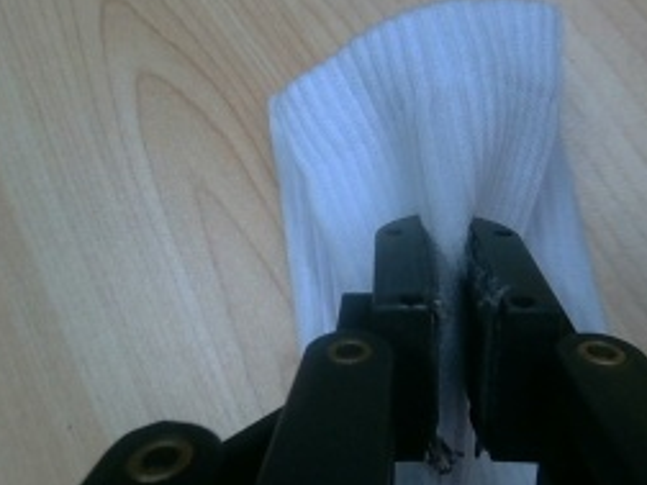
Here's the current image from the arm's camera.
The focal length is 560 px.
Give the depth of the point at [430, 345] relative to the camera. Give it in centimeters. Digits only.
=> 7.6
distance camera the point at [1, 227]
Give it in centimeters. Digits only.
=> 15.8
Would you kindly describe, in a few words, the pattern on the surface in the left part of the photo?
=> Light wood grain with curved lines.
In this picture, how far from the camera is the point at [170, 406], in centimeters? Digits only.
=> 13.9
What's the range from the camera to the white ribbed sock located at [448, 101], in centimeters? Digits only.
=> 10.4
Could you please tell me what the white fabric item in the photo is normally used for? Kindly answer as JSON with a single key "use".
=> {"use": "worn on the foot to keep it warm and comfortable"}
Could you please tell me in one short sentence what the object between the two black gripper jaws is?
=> It is a white sock.
